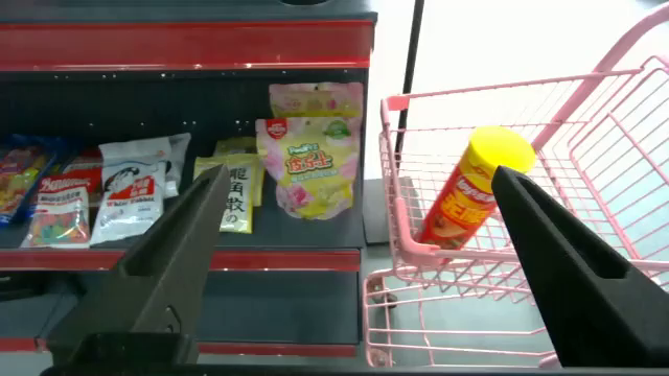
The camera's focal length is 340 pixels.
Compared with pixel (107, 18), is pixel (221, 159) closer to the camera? no
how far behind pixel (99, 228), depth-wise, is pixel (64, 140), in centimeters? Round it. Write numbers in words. thirteen centimetres
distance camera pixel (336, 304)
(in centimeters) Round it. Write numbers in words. ninety-five centimetres
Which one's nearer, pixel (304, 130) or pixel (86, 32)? pixel (86, 32)
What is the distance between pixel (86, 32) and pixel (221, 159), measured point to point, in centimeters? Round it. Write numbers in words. forty-four centimetres
